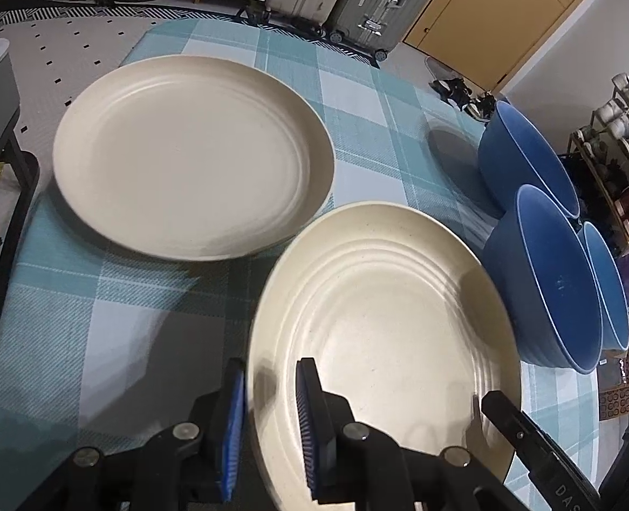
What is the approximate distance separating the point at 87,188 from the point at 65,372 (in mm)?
107

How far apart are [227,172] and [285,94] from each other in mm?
90

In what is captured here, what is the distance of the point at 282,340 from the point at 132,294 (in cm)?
8.8

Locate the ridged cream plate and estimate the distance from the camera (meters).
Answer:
[382, 355], 0.178 meters

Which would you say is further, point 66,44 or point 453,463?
point 66,44

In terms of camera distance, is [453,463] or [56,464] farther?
[56,464]

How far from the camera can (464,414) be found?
0.610 feet

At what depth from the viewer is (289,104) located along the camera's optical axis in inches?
9.96

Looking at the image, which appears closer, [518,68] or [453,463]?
[453,463]

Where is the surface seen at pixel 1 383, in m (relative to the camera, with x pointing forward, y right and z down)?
(0.104, -0.162, 0.065)

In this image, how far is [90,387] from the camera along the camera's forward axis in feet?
0.424

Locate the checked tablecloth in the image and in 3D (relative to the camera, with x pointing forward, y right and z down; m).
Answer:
[102,312], at (0.149, -0.112, 0.029)

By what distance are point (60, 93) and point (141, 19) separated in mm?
570

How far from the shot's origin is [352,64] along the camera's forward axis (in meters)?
0.379

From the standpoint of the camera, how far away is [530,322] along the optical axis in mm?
193

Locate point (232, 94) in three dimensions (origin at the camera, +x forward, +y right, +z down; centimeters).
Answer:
(24.8, -6.4, -13.6)

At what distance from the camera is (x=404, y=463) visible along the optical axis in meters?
0.063

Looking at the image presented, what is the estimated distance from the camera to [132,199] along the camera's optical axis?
18.3 centimetres

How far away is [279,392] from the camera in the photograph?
0.135 m
